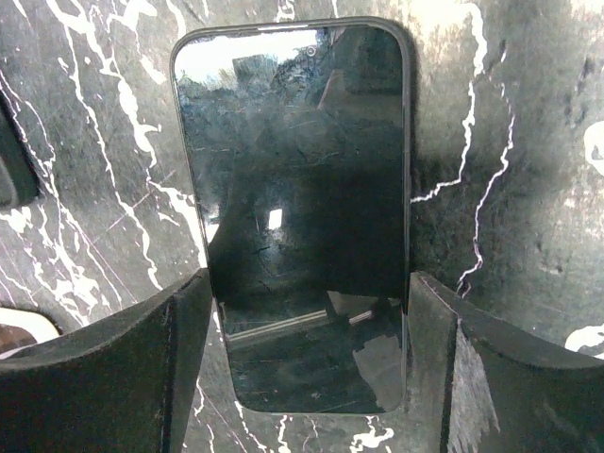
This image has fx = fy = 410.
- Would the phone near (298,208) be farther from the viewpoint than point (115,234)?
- No.
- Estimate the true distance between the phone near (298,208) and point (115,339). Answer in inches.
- Best guess: 2.8 in.
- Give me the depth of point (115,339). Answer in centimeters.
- The camera is 8.4 cm from point (115,339).
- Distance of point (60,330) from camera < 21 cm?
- No.
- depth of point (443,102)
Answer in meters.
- Estimated at 0.121 m.
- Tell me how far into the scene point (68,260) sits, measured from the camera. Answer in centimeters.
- Point (68,260) sits about 23.7 cm away.
